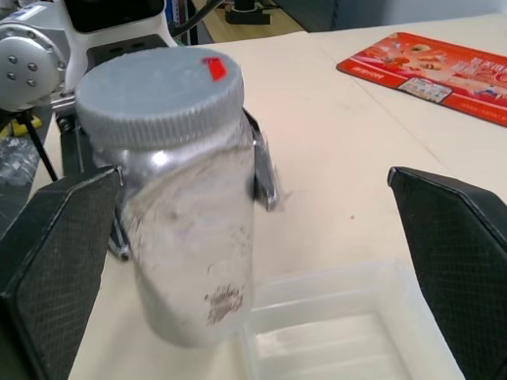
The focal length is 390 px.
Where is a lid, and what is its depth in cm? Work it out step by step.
Pixel: (161, 97)
Endpoints: (78, 112), (242, 84)
Span in pixels = √((242 - 78)² + (112 - 84)²) = 166 px
Real span ≈ 4.7 cm
Depth = focal length × real span / span in pixels = 390 × 4.7 / 166 = 11.0 cm
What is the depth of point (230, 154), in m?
0.11
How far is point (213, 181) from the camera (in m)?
0.12
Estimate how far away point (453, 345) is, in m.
0.07
